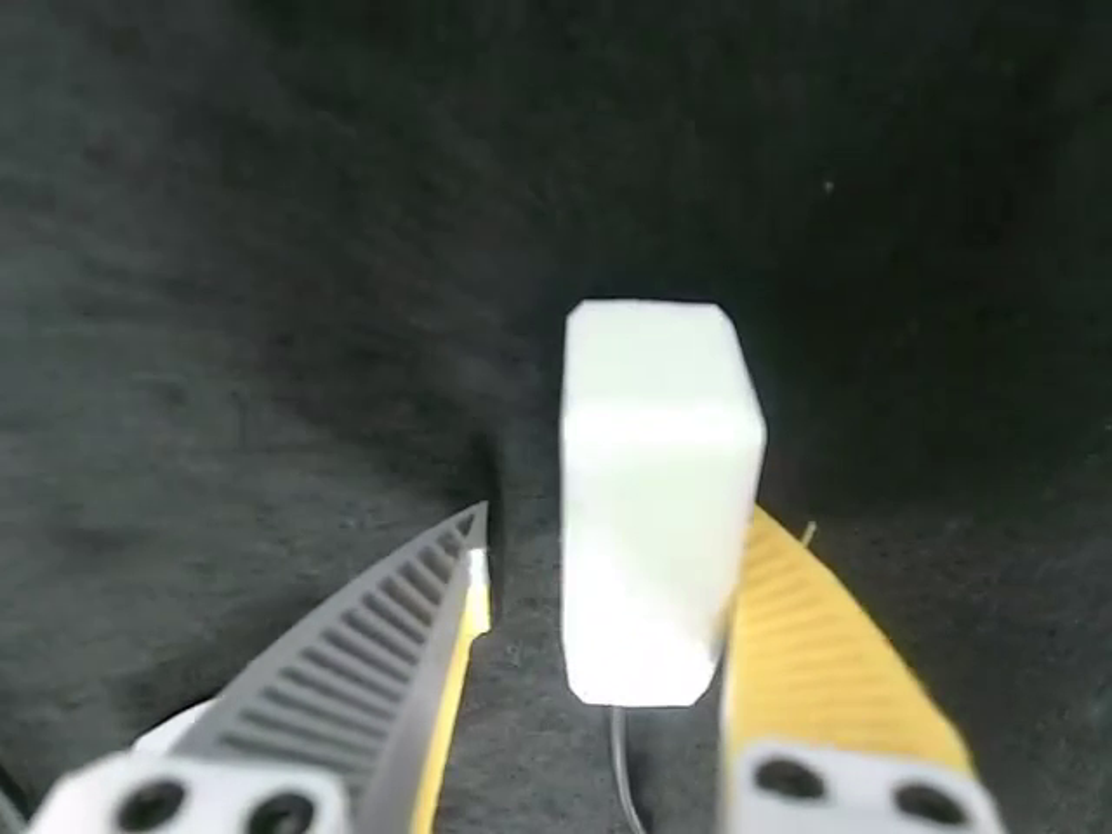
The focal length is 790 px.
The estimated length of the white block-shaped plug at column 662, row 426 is 5.4 cm.
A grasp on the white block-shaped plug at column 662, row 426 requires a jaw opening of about 2.1 cm.
